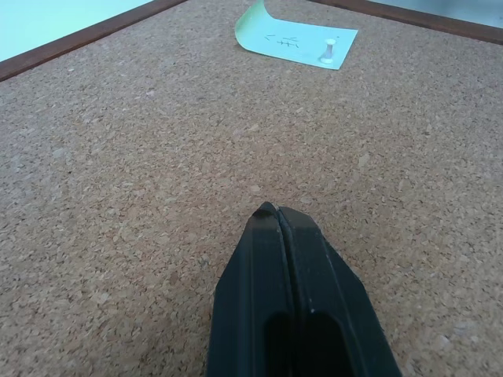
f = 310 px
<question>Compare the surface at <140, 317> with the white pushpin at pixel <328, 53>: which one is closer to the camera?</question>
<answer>the surface at <140, 317></answer>
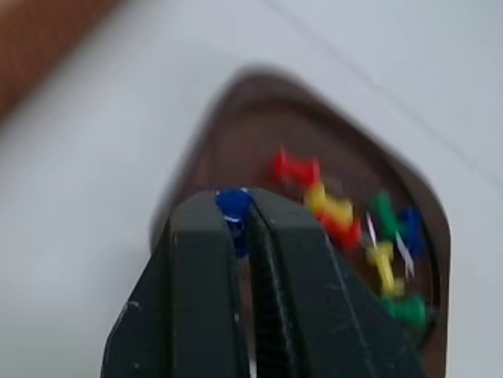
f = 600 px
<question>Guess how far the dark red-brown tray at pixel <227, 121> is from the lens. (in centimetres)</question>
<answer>16.8 cm</answer>
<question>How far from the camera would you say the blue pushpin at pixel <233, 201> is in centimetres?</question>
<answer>9.3 cm</answer>
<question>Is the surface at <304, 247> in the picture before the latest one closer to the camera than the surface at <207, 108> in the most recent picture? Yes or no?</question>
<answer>yes</answer>
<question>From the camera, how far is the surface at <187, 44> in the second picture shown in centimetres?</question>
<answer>19.5 cm</answer>
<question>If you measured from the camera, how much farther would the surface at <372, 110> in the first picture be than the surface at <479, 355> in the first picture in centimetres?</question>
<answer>6.6 cm</answer>
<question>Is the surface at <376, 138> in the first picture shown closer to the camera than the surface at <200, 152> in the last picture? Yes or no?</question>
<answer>yes</answer>
